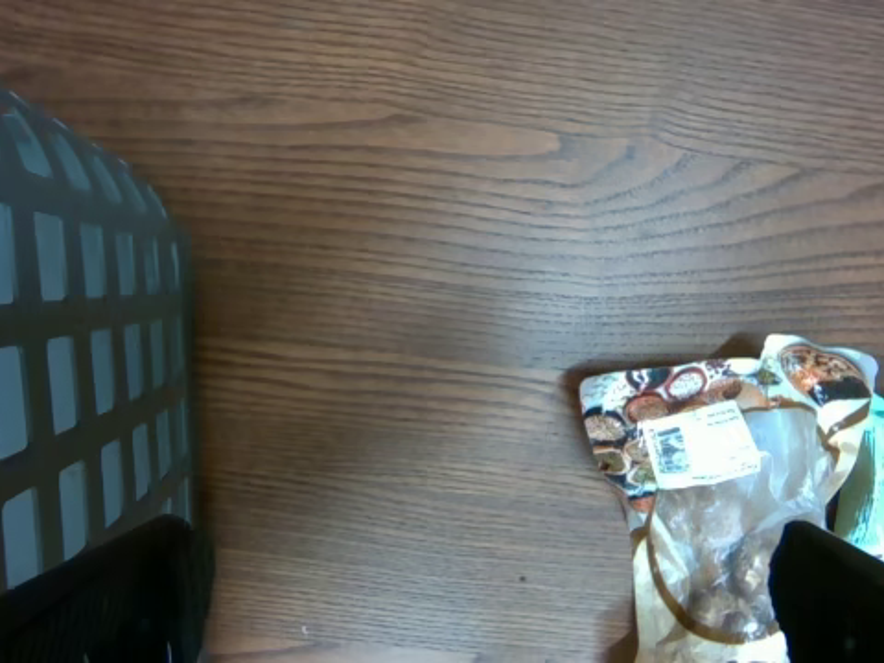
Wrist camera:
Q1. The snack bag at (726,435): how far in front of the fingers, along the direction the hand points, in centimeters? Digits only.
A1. 16.6

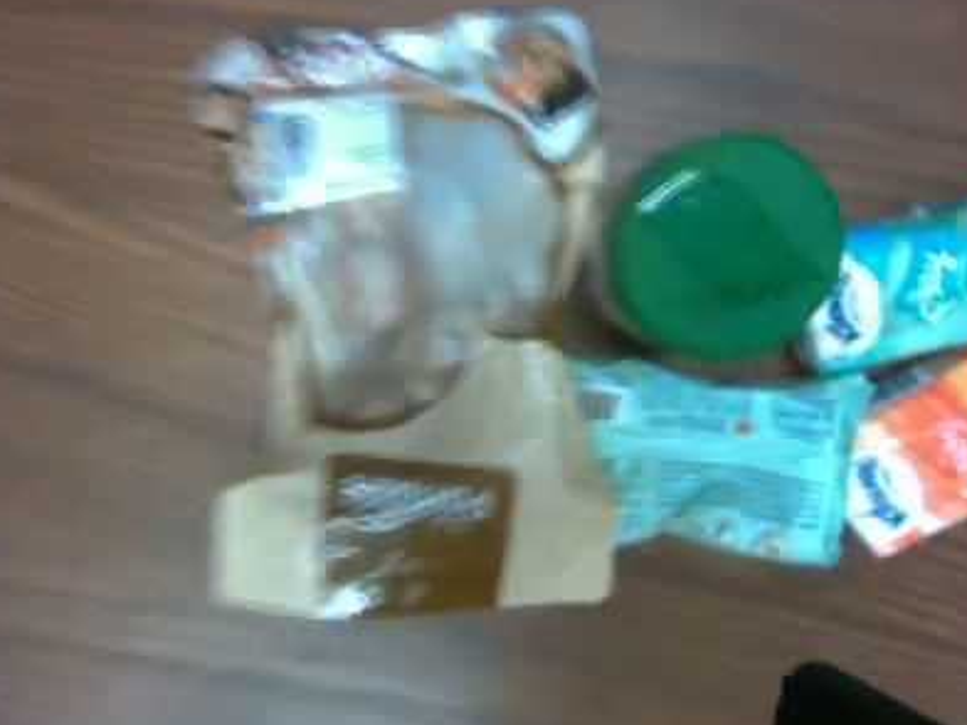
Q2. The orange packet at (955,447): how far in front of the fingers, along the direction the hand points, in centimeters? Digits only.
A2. 18.2

